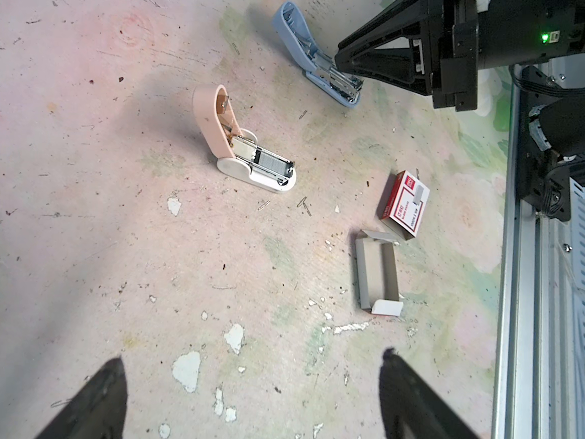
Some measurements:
Is the red-and-white box seen at (410, 192) less or more of a hazard to an arm working on the right side of the view than to one on the left?
more
A mislabeled point sits on the pink stapler seen at (245, 161) although it was supposed to mark the blue stapler seen at (336, 82). Is the mistake an offset to the right or left?
left
Of the pink stapler seen at (245, 161) and the blue stapler seen at (336, 82), how many sit further right in the photo than the blue stapler seen at (336, 82): none or one?
none
Suppose the robot wants the red-and-white box seen at (410, 192) dead centre in its view. Should it rotate the camera left or right?
right
